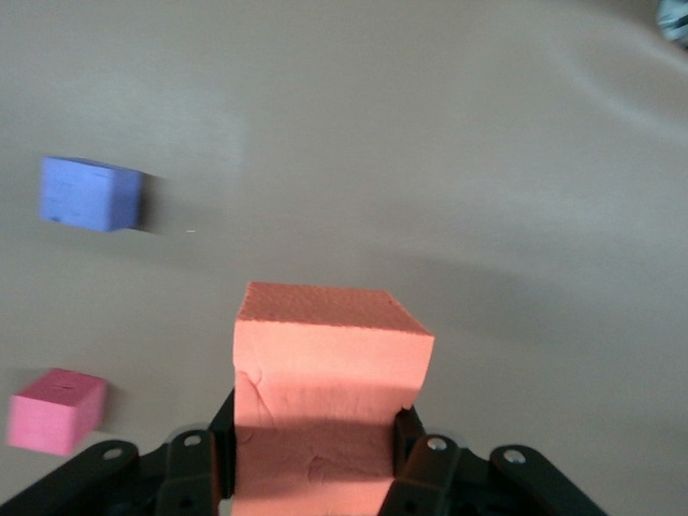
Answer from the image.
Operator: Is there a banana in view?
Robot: No, there is no banana in view.
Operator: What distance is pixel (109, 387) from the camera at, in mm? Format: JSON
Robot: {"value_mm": 479}
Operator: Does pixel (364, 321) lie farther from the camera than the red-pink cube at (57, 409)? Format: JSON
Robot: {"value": false}
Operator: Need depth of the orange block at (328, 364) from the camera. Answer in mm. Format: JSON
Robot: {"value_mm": 121}
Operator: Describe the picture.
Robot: A black gripper holds an orange-pink foam-like block above a plain grey surface, with a blue block and a pink block to the left and part of a pale bluish object in the top right corner.
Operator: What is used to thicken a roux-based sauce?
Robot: Flour cooked in fat
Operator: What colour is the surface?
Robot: The surface is grey.
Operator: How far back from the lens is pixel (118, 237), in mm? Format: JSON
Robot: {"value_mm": 444}
